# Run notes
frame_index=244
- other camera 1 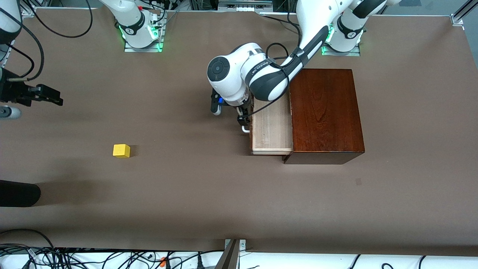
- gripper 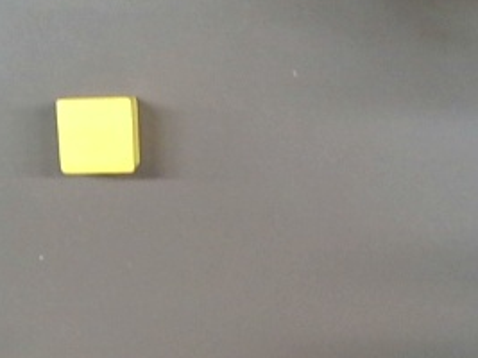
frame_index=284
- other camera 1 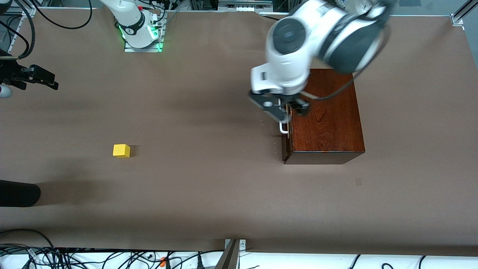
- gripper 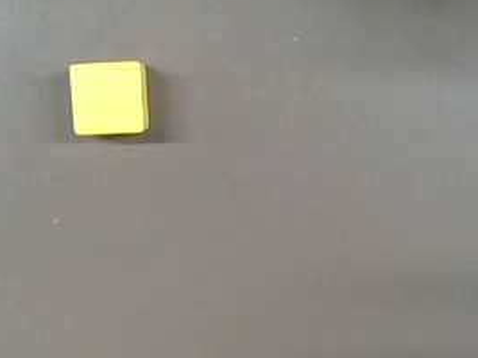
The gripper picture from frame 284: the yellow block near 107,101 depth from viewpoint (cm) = 48.7
